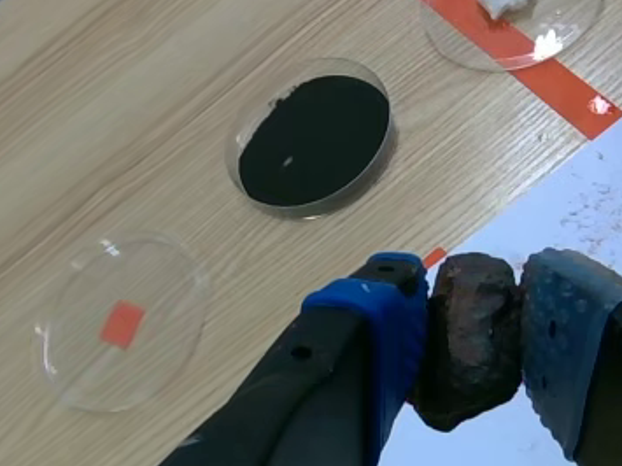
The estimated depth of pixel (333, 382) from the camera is 0.10 metres.
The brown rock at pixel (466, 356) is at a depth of 0.14 metres.
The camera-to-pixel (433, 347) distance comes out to 0.14 metres.
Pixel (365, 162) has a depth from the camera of 0.34 metres.
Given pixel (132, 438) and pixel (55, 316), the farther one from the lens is pixel (55, 316).
